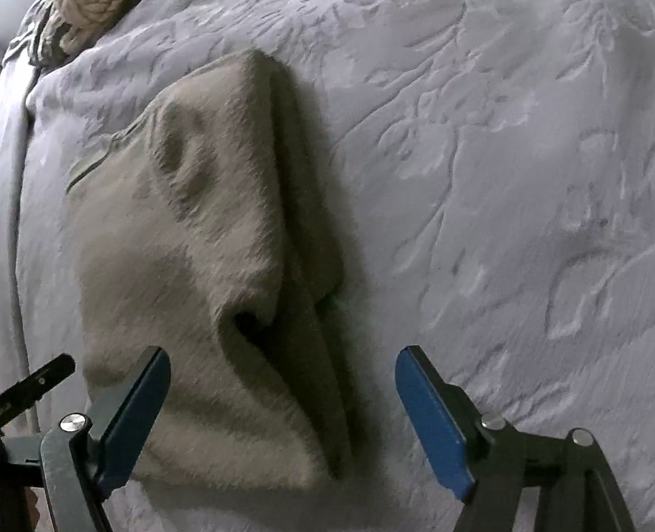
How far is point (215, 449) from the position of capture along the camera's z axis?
6.26 inches

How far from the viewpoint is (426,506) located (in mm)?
126

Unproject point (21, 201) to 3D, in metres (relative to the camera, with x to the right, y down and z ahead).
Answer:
(-0.570, -0.124, 0.461)

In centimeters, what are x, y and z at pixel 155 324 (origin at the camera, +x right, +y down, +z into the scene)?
(-10.0, 3.5, 18.5)

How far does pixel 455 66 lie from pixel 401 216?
0.08 metres

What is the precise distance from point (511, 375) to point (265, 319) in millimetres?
106

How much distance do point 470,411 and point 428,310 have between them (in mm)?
66

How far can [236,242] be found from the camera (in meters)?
0.16

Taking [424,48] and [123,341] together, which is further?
[123,341]

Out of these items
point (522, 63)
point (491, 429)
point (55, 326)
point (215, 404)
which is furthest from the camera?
point (55, 326)

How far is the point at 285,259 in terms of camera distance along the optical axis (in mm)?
161

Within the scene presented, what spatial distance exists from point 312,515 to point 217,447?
0.06 m

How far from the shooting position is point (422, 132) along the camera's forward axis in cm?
15.1

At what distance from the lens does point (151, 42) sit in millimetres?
272

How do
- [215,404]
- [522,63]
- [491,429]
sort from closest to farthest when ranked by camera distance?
1. [491,429]
2. [522,63]
3. [215,404]

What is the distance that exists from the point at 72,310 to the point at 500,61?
446 mm

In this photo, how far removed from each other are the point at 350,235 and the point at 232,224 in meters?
0.06

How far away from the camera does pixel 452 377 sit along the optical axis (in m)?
0.13

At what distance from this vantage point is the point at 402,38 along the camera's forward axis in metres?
0.16

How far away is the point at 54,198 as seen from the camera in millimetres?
362

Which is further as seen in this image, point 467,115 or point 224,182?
point 224,182

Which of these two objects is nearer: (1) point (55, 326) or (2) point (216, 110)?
(2) point (216, 110)

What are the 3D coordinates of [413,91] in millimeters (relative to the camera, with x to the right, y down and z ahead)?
(45, -85, 153)
